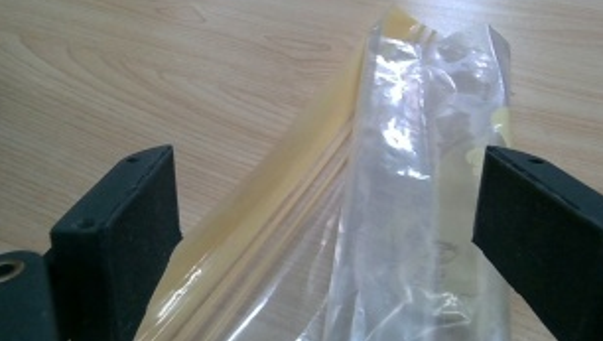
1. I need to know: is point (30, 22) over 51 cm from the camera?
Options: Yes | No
No
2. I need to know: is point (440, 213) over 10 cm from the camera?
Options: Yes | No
Yes
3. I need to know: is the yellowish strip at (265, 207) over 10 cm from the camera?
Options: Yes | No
Yes
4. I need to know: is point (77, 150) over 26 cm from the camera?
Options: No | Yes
No
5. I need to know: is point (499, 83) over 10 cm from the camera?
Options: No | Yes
Yes
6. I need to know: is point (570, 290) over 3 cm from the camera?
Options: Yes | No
Yes
